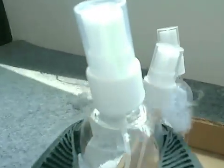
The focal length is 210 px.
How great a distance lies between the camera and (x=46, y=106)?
1.120 feet

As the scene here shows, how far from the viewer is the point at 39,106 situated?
343 mm

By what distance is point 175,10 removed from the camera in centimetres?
35.9

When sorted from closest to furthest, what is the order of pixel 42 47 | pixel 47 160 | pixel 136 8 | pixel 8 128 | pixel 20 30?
pixel 47 160 < pixel 8 128 < pixel 136 8 < pixel 42 47 < pixel 20 30

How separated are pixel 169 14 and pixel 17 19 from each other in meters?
0.46

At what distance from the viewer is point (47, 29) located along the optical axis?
57.7 cm

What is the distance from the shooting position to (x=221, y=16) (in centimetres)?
32.1

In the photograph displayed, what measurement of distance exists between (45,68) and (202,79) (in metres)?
0.33

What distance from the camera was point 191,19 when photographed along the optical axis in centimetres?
34.9

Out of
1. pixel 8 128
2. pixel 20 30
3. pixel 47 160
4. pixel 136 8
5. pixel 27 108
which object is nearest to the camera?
pixel 47 160

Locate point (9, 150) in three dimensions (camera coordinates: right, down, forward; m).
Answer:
(-0.122, 0.079, 0.263)

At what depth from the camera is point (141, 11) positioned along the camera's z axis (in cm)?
39.7

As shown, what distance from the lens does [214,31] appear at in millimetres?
336

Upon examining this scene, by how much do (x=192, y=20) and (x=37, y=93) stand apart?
11.60 inches

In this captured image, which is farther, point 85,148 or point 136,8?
point 136,8

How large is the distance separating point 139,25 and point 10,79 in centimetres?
27.6

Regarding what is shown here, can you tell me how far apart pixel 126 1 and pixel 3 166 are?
0.33 meters

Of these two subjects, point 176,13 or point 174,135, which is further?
point 176,13

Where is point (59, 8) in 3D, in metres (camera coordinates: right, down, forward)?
(-0.125, -0.180, 0.519)

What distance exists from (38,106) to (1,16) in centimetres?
42.5

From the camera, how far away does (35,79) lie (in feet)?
1.41

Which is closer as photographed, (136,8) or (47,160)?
(47,160)

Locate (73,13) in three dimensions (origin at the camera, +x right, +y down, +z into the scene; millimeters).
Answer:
(-88, -163, 499)
